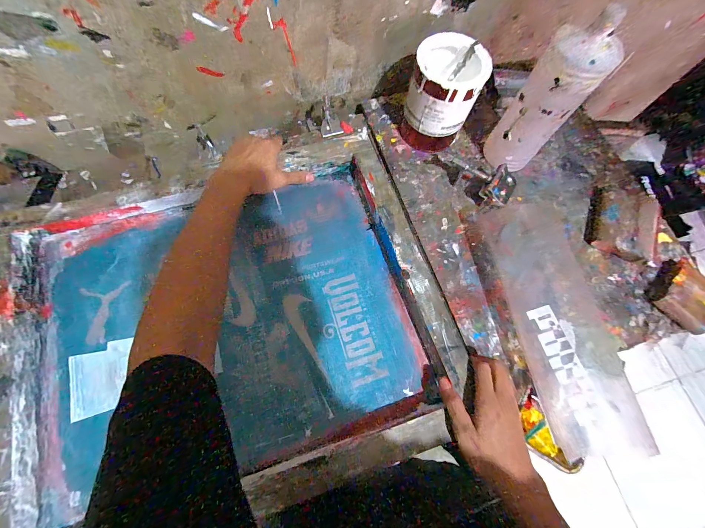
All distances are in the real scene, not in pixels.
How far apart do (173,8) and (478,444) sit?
2.133 ft

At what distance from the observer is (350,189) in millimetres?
517

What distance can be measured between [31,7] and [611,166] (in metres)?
0.884

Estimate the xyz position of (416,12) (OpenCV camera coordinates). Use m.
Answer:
(0.101, -0.398, 0.468)

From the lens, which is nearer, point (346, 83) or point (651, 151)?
point (346, 83)

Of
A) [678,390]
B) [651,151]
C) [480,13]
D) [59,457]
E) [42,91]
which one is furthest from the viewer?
[651,151]

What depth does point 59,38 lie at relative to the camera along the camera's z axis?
14.72 inches

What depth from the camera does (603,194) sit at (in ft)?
1.703

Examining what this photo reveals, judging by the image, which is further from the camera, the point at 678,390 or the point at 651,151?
the point at 651,151

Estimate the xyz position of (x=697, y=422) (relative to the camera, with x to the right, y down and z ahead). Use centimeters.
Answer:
(124.3, 57.1, 106.9)

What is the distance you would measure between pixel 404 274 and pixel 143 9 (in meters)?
0.479

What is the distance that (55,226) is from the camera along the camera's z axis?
0.422m

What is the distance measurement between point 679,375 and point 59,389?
5.806 feet

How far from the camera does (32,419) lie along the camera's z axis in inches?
14.17

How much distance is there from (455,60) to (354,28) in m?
0.168

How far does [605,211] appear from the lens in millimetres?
503

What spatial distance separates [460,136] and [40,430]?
76.0cm

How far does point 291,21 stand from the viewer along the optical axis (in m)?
0.431

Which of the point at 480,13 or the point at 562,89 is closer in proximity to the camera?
the point at 562,89

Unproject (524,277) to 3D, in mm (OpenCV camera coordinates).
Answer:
(283, 22, 488)

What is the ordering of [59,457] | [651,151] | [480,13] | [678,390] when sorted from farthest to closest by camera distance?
[651,151] → [678,390] → [480,13] → [59,457]

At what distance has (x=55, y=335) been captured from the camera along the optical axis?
41.3cm

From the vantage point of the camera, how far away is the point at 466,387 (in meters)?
0.372
